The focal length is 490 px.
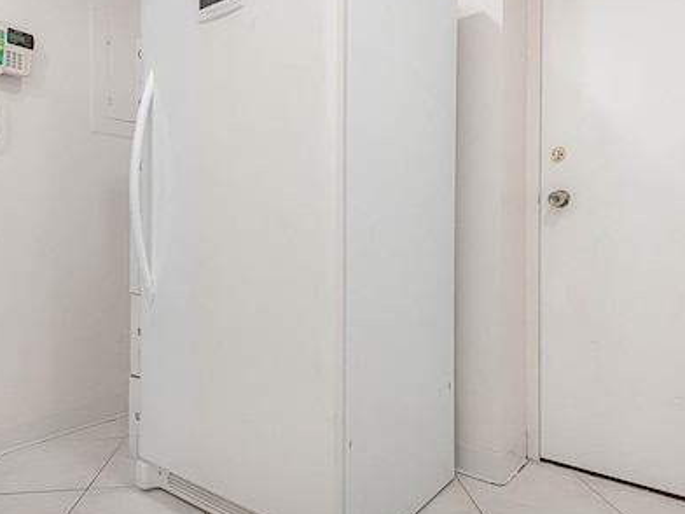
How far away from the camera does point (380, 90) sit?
128 centimetres

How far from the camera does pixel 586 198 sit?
1.74m

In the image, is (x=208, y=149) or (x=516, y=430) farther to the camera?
(x=516, y=430)

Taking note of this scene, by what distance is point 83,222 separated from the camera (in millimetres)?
2152

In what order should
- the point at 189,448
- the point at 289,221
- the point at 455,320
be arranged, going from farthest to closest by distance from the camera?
the point at 455,320 → the point at 189,448 → the point at 289,221

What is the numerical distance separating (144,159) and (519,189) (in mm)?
1328

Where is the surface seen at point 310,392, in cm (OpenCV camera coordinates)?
(-8, 33, 122)

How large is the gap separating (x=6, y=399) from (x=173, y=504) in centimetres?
90

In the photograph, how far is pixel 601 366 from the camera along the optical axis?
68.3 inches

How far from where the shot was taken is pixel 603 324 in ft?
5.66

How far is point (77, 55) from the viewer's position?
209 cm

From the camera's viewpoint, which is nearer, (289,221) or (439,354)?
(289,221)

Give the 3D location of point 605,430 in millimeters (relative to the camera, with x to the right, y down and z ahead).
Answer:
(900, 593, 1740)

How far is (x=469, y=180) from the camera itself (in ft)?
5.75

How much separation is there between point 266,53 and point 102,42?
140 cm

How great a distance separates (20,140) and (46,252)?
0.47m

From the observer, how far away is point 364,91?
122 centimetres

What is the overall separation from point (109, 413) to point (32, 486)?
64cm

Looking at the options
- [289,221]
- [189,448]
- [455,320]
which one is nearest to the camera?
[289,221]

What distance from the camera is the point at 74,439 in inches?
80.1

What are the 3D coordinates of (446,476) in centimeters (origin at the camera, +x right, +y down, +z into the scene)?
(35, 73, 169)

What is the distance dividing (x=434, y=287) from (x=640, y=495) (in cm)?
95

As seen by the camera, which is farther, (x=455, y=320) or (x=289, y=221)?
(x=455, y=320)
